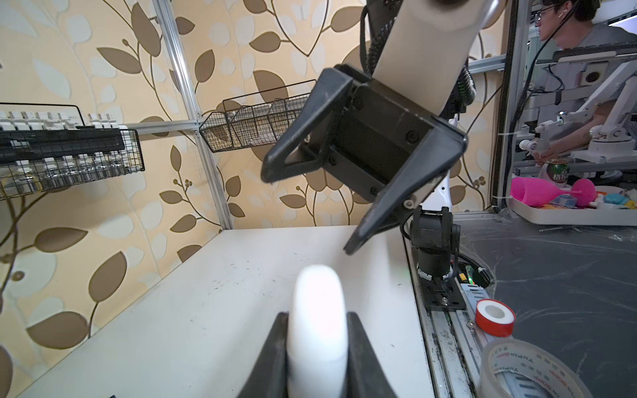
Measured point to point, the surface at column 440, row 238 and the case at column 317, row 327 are 16.4 inches apart.
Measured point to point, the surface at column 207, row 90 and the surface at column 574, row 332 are 43.2 inches apart.
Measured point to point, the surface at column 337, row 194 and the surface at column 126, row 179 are 25.5 inches apart.
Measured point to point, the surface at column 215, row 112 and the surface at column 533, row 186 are 41.6 inches apart.
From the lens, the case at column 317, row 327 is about 2.8 inches away.
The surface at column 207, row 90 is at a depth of 32.5 inches.
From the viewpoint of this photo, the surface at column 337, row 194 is 32.6 inches away.
